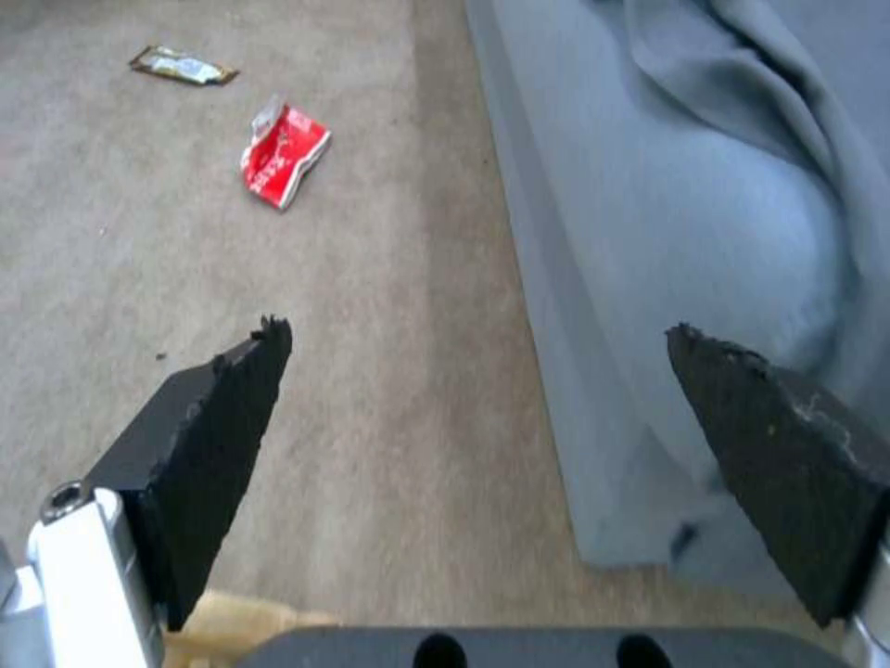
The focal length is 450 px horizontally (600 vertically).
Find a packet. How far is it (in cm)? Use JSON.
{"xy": [283, 152], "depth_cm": 69.4}
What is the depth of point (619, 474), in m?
0.309
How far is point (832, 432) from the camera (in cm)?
7.8
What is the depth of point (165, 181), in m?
0.690
